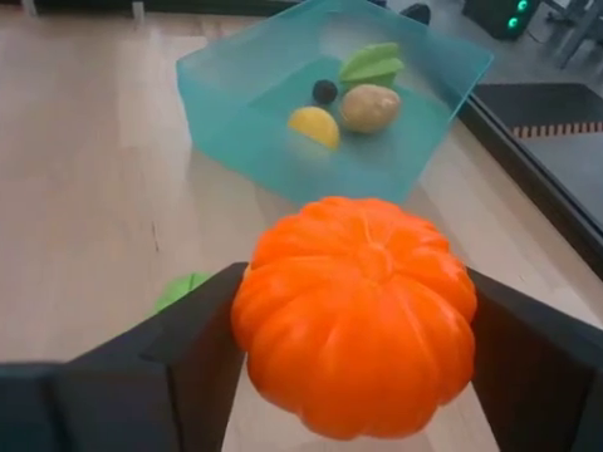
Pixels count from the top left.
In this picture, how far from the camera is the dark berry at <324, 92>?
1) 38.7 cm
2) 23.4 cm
1) 38.7 cm
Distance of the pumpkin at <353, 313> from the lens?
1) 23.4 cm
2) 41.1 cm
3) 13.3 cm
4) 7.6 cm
4) 7.6 cm
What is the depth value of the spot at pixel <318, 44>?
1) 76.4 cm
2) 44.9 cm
2) 44.9 cm
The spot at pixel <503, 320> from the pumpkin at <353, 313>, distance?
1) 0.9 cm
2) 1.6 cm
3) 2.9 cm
3) 2.9 cm
